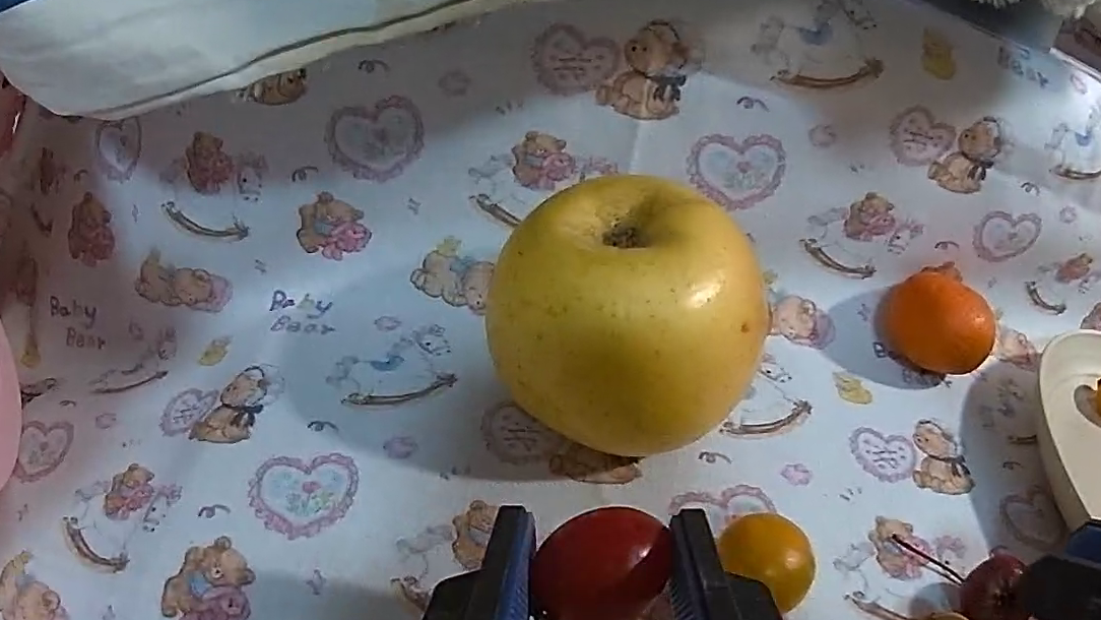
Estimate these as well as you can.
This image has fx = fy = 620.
Which side of centre would the bear-print cloth seen at (272, 431) appear on in a copy of this photo wrongly mirrored left-to-right twice, left or right? -> Left
If I drag the apple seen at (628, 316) straight toward the mandarin seen at (938, 321), which way does it move in the image, right or left? -> Right
If x runs from the photo's left edge rightward, is the small glossy red tomato seen at (599, 568)'s x minus the mandarin seen at (938, 321)'s x negative? -> Yes
If pixels are streamed from the bottom row upward, does the small glossy red tomato seen at (599, 568) arrive before the apple? -> Yes
To spot the bear-print cloth seen at (272, 431) near the end of an edge-to-edge sweep of the photo, should the sweep begin at the right or left edge? -> Right
Which would take less wrapping paper to cover completely, the apple or the small glossy red tomato seen at (599, 568)? -> The small glossy red tomato
